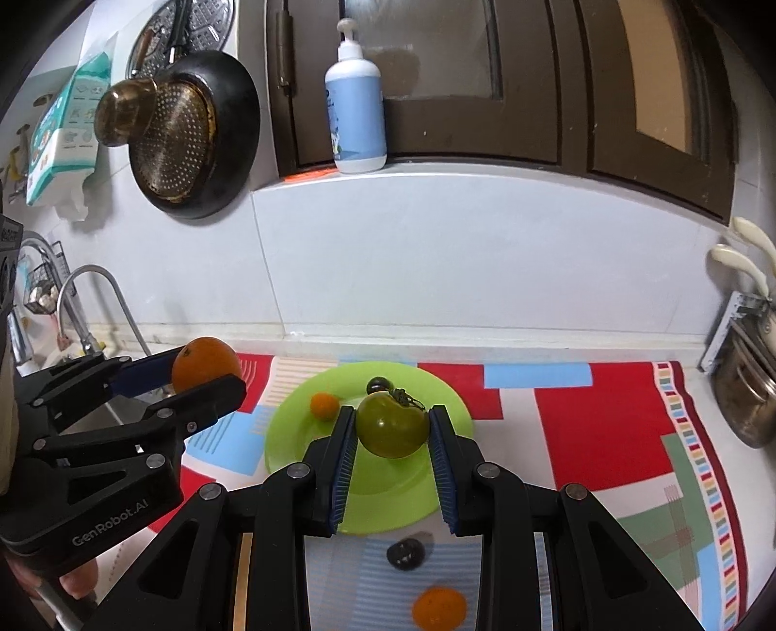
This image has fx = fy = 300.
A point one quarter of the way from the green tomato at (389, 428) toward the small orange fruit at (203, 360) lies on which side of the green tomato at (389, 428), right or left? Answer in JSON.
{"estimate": "left"}

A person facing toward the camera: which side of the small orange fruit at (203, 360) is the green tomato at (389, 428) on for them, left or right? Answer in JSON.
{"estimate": "left"}

